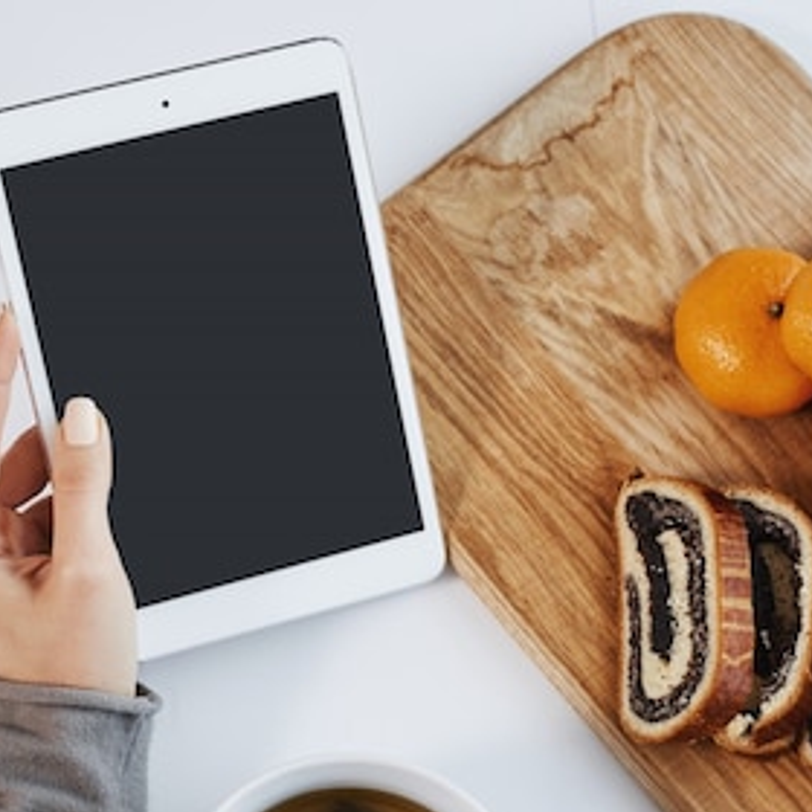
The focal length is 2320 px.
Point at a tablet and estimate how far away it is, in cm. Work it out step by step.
Location: (221, 332)
Edges: (140, 82), (308, 610)
Size in the image = sqrt((308 - 140)^2 + (610 - 82)^2) = 554 px
Physical size: about 20.5 cm
Distance = focal length * physical size / size in the image = 2320 * 20.5 / 554 = 85.8 cm
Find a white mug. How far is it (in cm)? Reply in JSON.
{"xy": [427, 798], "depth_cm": 78.5}
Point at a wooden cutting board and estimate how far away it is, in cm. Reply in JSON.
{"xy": [613, 401], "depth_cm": 90.4}
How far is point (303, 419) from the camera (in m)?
0.868
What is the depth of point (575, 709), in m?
0.893
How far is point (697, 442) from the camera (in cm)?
90.3
